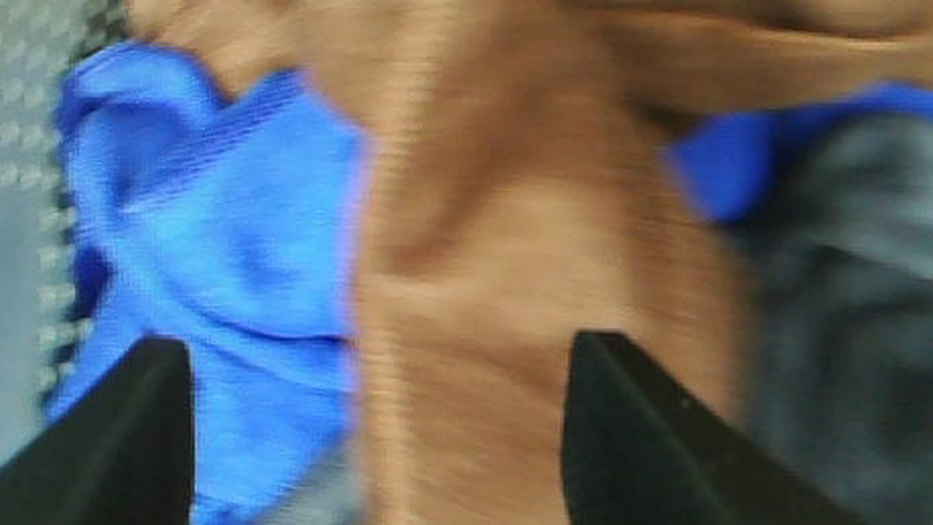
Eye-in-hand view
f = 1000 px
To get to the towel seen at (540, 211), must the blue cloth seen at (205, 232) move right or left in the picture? right
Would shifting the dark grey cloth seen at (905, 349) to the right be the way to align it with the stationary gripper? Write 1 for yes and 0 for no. 0
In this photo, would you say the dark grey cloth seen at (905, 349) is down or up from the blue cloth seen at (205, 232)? down
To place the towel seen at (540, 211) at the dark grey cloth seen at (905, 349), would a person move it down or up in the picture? down
